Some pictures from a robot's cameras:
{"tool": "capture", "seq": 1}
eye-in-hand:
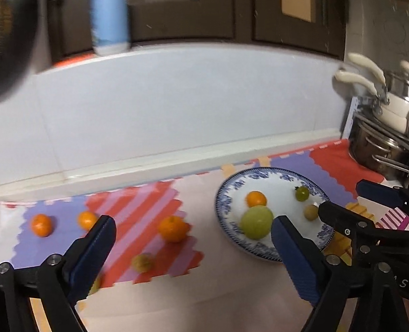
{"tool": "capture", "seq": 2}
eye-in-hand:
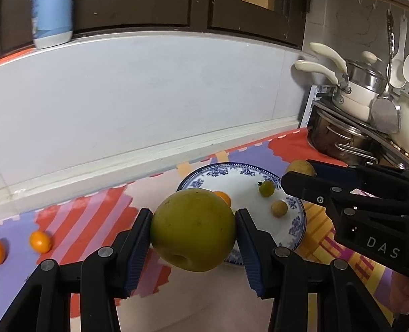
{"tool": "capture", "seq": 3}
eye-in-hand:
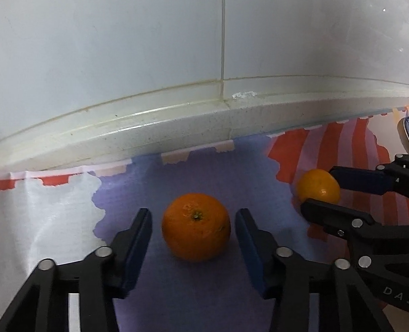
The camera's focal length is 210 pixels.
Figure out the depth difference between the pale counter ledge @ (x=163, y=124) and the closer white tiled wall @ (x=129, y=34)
The pale counter ledge @ (x=163, y=124) is farther from the camera than the white tiled wall @ (x=129, y=34) by 1.7 inches.

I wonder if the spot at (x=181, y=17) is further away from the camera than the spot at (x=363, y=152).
No

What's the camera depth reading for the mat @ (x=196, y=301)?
The mat @ (x=196, y=301) sits 4.1 inches from the camera.

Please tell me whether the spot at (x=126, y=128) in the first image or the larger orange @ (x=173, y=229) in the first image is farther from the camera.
When the spot at (x=126, y=128) in the first image and the larger orange @ (x=173, y=229) in the first image are compared by camera distance, the farther is the spot at (x=126, y=128) in the first image.

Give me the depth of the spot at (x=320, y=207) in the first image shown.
The depth of the spot at (x=320, y=207) in the first image shown is 6.2 inches.

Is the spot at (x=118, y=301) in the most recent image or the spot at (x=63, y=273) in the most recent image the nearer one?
For the spot at (x=118, y=301) in the most recent image versus the spot at (x=63, y=273) in the most recent image, closer to the camera is the spot at (x=63, y=273) in the most recent image.

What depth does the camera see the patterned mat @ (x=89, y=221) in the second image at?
Relative to the camera, the patterned mat @ (x=89, y=221) in the second image sits at a depth of 10.6 inches.

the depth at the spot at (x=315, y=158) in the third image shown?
The estimated depth of the spot at (x=315, y=158) in the third image shown from the camera is 6.9 inches.

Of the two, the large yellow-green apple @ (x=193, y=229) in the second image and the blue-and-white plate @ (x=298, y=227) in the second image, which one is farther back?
Depth comparison of the large yellow-green apple @ (x=193, y=229) in the second image and the blue-and-white plate @ (x=298, y=227) in the second image: the farther is the blue-and-white plate.

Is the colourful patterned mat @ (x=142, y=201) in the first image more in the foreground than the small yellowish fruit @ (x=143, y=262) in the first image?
No

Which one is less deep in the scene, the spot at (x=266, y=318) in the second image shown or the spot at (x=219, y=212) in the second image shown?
Measured from the camera, the closer of the spot at (x=266, y=318) in the second image shown and the spot at (x=219, y=212) in the second image shown is the spot at (x=219, y=212) in the second image shown.

